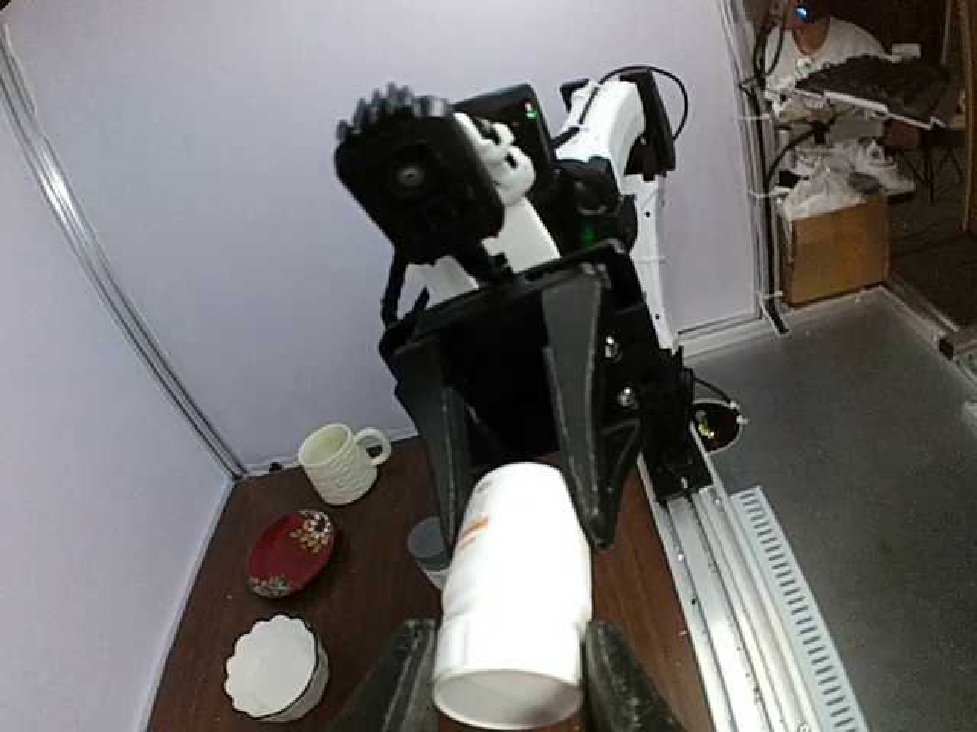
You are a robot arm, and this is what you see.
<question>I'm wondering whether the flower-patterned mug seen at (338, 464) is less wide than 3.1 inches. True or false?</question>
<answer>False.</answer>
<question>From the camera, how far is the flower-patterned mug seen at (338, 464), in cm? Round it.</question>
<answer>70 centimeters.</answer>
